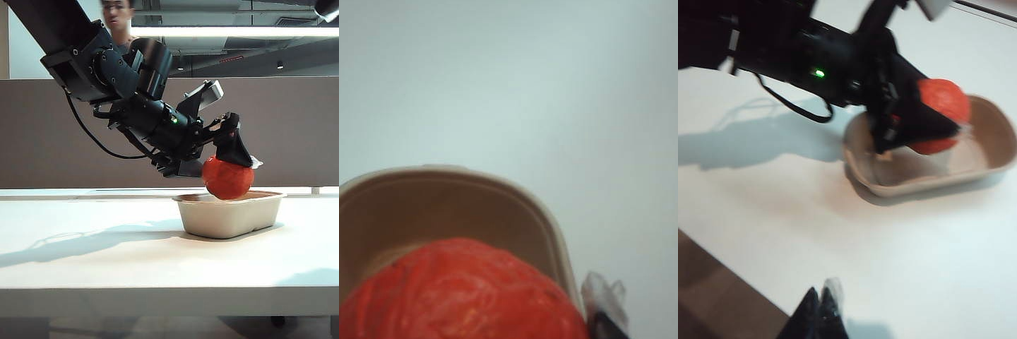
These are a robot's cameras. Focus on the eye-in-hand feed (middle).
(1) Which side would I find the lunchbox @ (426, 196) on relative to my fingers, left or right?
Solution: left
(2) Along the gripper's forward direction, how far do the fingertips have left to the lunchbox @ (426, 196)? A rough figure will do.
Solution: 9 centimeters
